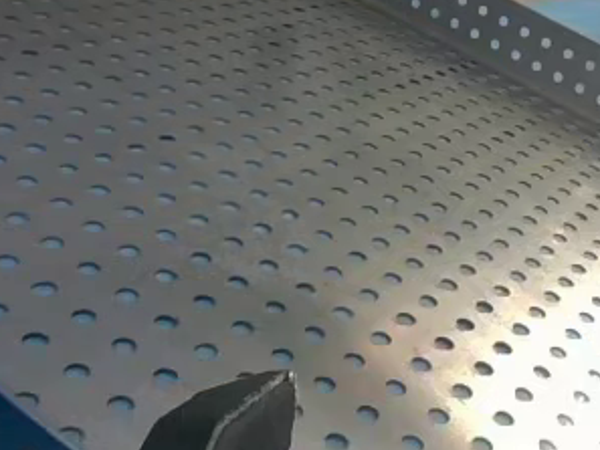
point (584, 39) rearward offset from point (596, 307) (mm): 164
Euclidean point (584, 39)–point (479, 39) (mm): 67
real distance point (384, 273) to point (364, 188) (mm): 55
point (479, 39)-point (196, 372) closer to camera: point (196, 372)
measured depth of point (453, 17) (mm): 498
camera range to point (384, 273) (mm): 274
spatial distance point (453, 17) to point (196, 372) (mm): 353
